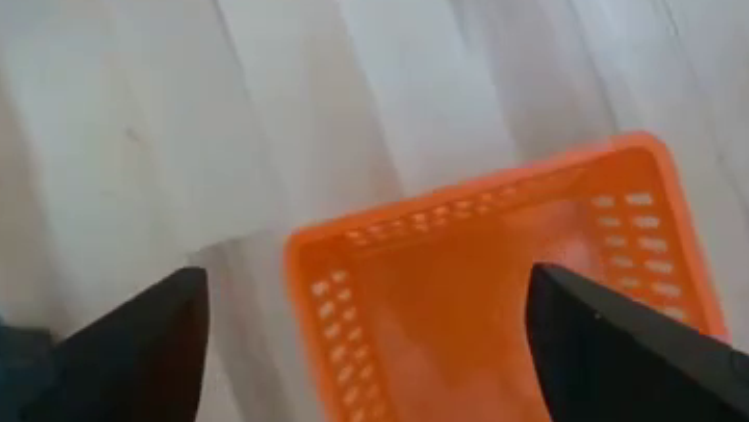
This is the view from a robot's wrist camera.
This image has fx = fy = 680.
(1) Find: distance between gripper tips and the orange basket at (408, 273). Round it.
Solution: approximately 0.14 m
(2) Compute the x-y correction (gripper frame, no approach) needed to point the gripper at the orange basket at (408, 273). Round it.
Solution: right by 0.03 m; down by 0.06 m
